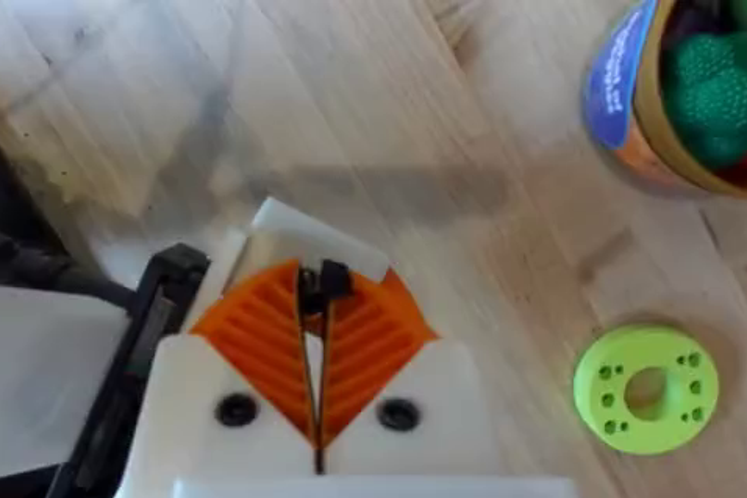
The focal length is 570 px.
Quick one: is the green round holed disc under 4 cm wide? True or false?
False
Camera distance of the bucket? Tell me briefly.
From the lens, the bucket is about 30.7 cm away.
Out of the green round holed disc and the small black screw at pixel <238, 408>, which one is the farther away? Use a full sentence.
In this photo, of the green round holed disc and the small black screw at pixel <238, 408>, the more distant one is the green round holed disc.
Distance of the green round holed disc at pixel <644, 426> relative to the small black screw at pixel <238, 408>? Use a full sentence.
The vector from the small black screw at pixel <238, 408> to the green round holed disc at pixel <644, 426> has a length of 36.5 cm.
